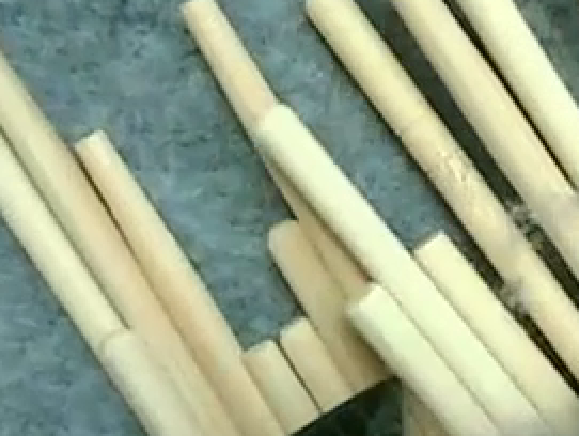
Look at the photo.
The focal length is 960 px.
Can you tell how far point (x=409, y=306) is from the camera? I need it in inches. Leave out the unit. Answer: 4.8
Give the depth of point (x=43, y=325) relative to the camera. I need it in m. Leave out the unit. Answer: 0.135
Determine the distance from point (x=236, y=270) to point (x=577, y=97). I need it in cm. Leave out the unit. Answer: 5.0
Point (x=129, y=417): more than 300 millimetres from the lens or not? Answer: No
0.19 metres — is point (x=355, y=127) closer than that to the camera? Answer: Yes
